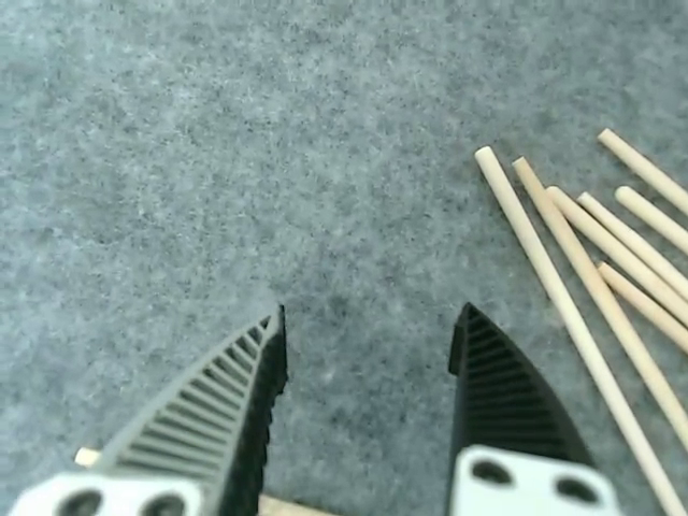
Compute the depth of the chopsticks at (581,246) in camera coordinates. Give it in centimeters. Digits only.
16.2
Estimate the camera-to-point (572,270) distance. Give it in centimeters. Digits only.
16.5
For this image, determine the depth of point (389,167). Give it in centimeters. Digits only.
16.9
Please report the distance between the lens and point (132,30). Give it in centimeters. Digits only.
17.1
